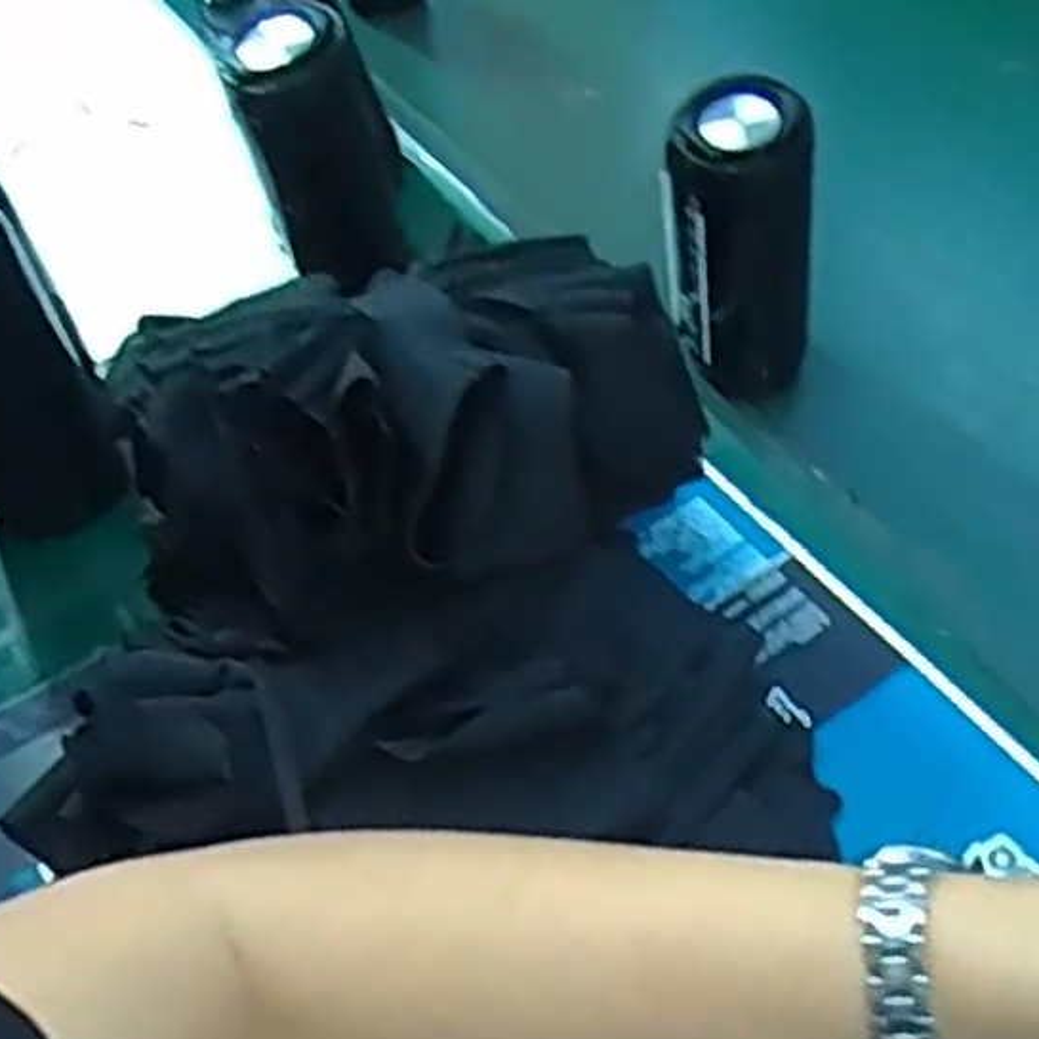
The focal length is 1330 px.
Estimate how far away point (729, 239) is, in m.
0.587
